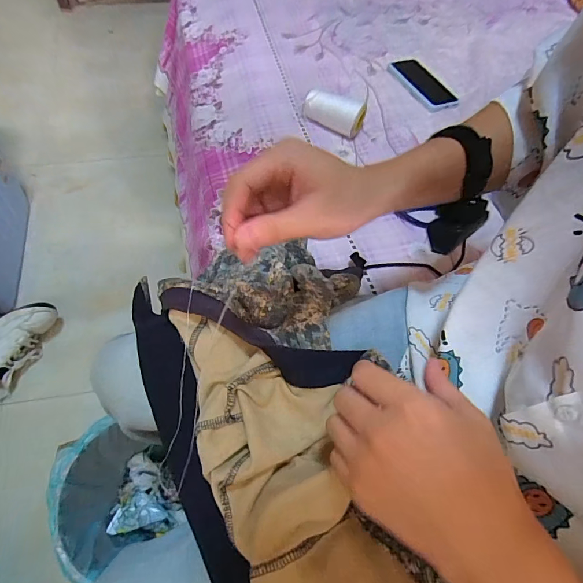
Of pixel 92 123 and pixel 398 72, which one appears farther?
pixel 92 123

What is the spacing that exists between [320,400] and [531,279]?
0.649ft

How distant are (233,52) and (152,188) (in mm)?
495

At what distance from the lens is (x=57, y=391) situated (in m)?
0.837

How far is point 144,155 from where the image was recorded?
1.219m

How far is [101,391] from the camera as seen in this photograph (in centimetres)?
37.2

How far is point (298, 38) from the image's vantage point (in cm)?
86.1

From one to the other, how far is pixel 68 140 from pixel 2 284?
1.915 ft

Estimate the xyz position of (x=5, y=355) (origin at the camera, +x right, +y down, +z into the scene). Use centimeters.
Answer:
(-64.2, 14.4, 79.1)

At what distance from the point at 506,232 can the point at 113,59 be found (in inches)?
70.30

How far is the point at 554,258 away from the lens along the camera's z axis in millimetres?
298

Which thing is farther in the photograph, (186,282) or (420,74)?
(420,74)

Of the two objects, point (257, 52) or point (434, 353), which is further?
point (257, 52)

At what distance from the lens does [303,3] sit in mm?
927

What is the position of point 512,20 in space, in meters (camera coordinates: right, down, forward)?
(0.553, -0.680, 1.010)

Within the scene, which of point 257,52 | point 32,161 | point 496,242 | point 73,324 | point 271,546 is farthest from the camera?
point 32,161

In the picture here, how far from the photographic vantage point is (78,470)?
573mm

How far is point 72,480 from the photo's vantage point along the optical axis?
1.823ft

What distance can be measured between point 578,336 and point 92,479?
687 mm

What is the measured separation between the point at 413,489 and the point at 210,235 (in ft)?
1.626

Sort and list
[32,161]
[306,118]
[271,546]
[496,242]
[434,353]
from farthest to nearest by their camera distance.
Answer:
[32,161] > [306,118] > [434,353] > [496,242] > [271,546]

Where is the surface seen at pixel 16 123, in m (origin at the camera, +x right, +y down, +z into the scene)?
(-0.899, -0.546, 1.183)

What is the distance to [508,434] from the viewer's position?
291mm
